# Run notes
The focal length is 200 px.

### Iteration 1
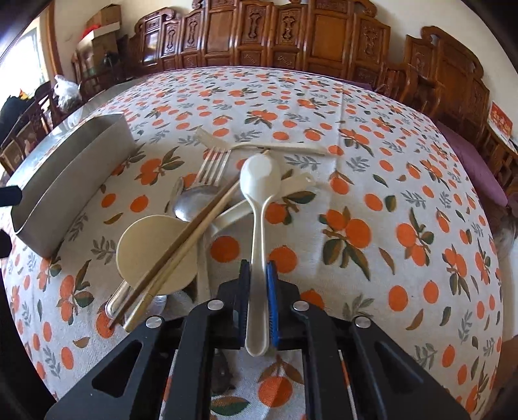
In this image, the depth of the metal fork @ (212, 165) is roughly 0.198 meters.
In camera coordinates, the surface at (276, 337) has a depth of 0.067 meters.

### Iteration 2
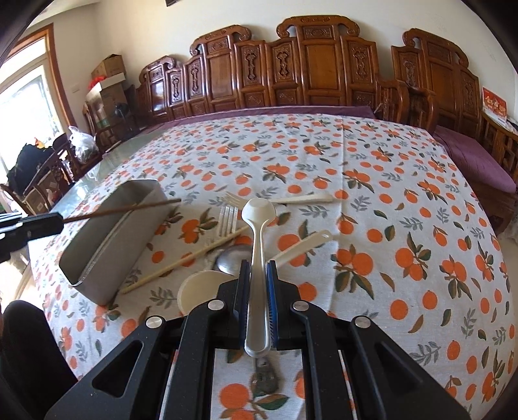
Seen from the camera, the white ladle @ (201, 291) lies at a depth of 0.166 meters.
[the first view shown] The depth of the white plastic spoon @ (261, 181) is 0.143 meters.
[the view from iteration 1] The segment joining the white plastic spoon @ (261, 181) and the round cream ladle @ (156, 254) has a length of 0.088 meters.
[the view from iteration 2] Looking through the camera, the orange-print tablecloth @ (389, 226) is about 0.211 meters away.
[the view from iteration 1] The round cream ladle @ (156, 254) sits 0.111 meters from the camera.
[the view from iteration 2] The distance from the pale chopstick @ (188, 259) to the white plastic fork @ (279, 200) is 0.142 meters.
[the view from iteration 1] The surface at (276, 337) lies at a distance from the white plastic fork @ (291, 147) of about 0.189 meters.
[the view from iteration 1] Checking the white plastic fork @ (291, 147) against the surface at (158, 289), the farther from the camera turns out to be the white plastic fork @ (291, 147).
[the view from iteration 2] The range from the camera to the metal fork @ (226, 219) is 0.268 meters.
